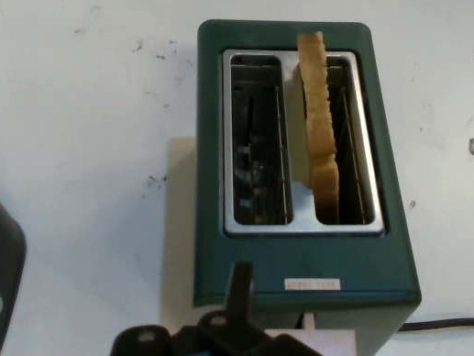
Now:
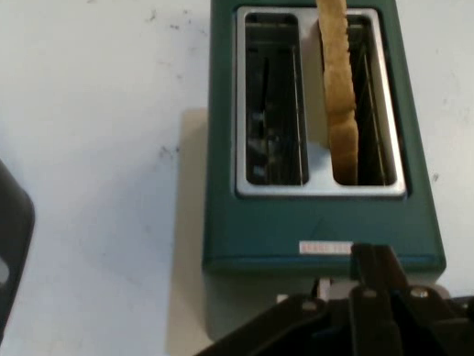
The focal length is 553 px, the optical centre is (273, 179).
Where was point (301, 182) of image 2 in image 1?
[285, 219]
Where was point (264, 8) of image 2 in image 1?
[249, 51]
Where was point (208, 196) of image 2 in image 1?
[198, 235]
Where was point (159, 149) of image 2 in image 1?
[147, 178]
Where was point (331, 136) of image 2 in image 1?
[313, 177]
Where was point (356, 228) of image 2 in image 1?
[337, 264]
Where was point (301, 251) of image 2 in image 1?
[286, 288]
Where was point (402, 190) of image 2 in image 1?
[381, 227]
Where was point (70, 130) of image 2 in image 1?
[59, 160]
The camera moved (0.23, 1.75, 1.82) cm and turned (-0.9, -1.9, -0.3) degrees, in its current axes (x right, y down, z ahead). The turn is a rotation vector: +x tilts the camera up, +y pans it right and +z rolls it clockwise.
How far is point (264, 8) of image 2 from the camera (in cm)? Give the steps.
Match in image 1: (249, 51)
Lens distortion: small
Corrected for the turn = (249, 51) rotated by (0.9, 1.9, 0.3) degrees = (268, 42)
Disparity in y = 42 − 8 = 34 px
Pixels from centre = 42 − 179 = -137 px
Depth = (focal length × move down − pixels from centre × move ahead) ÷ disparity = (553 × 1.75 − (-137) × 1.82) ÷ 34 = (967.75 − (-249.34)) ÷ 34 = 1217.09 ÷ 34 = 35.8 cm
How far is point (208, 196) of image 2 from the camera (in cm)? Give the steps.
Match in image 1: (198, 235)
Lens distortion: small
Corrected for the turn = (198, 235) rotated by (0.9, 1.9, 0.3) degrees = (216, 226)
Disparity in y = 226 − 196 = 30 px
Pixels from centre = 226 − 179 = 47 px
Depth = (focal length × move down − pixels from centre × move ahead) ÷ disparity = (553 × 1.75 − 47 × 1.82) ÷ 30 = (967.75 − 85.54) ÷ 30 = 882.21 ÷ 30 = 29.4 cm
